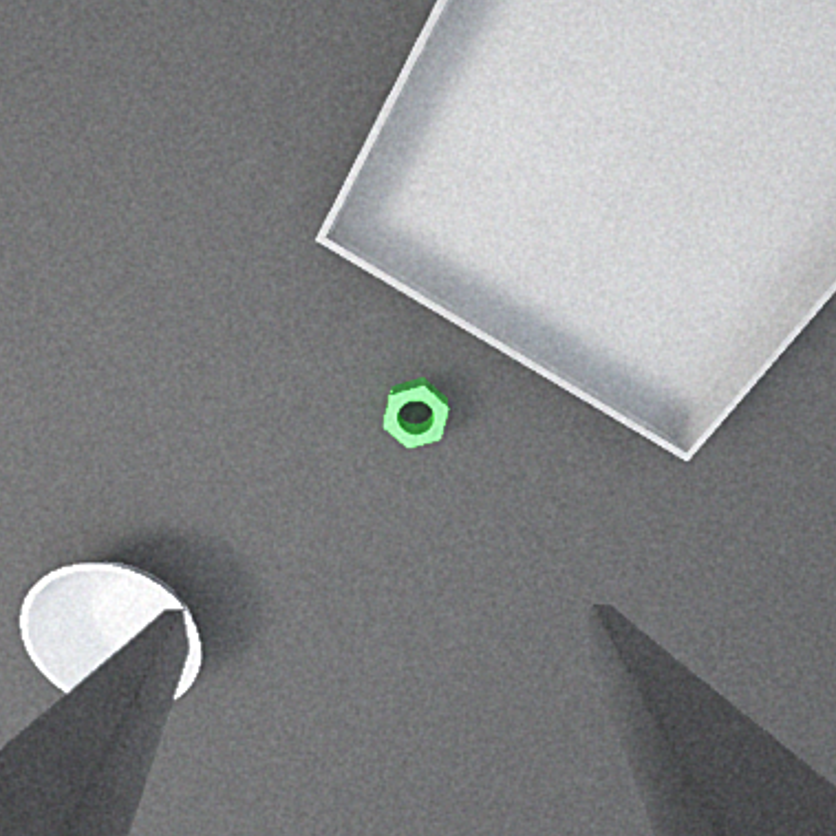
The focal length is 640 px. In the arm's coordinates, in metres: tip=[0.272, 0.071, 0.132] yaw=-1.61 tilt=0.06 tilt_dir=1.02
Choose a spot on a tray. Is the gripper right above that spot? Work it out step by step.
Tray: pixel (669, 109)
Spot straight below the gripper: (405, 368)
Error right in the image: about 0.096 m
Error up in the image: about 0.101 m
Image right, in the arm's axes = (cos(yaw), sin(yaw)) = (cos(-1.61), sin(-1.61)) = (-0.039, -0.999)
Image up, in the arm's axes = (-sin(yaw), cos(yaw)) = (0.999, -0.039)
Move = error right * image right + error up * image up = 0.096 * (-0.039, -0.999) + 0.101 * (0.999, -0.039) = (0.097, -0.100) m
Target = tip + move = (0.272, 0.071) + (0.097, -0.100) = (0.369, -0.029) m
Length of the move = sqrt(0.097^2 + (-0.100)^2) = 0.139 m
Lined up (within 0.02 m)? 0.139 >= 0.02, so no
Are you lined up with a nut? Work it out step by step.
Nut: pixel (424, 429)
Spot straight below the gripper: (405, 368)
Error right in the image: about 0.008 m
Error up in the image: about -0.025 m
Image right, in the arm's axes = (cos(yaw), sin(yaw)) = (cos(-1.61), sin(-1.61)) = (-0.039, -0.999)
Image up, in the arm's axes = (-sin(yaw), cos(yaw)) = (0.999, -0.039)
Move = error right * image right + error up * image up = 0.008 * (-0.039, -0.999) + (-0.025) * (0.999, -0.039) = (-0.025, -0.007) m
Target = tip + move = (0.272, 0.071) + (-0.025, -0.007) = (0.247, 0.064) m
Length of the move = sqrt((-0.025)^2 + (-0.007)^2) = 0.026 m
Lined up (within 0.02 m)? 0.026 >= 0.02, so no
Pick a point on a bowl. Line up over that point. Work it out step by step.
Bowl: pixel (95, 618)
Spot straight below the gripper: (405, 368)
Error right in the image: about -0.167 m
Error up in the image: about -0.140 m
Image right, in the arm's axes = (cos(yaw), sin(yaw)) = (cos(-1.61), sin(-1.61)) = (-0.039, -0.999)
Image up, in the arm's axes = (-sin(yaw), cos(yaw)) = (0.999, -0.039)
Move = error right * image right + error up * image up = -0.167 * (-0.039, -0.999) + (-0.140) * (0.999, -0.039) = (-0.133, 0.172) m
Target = tip + move = (0.272, 0.071) + (-0.133, 0.172) = (0.139, 0.243) m
Length of the move = sqrt((-0.133)^2 + 0.172^2) = 0.217 m
Already lined up (within 0.02 m)? 0.217 >= 0.02, so no
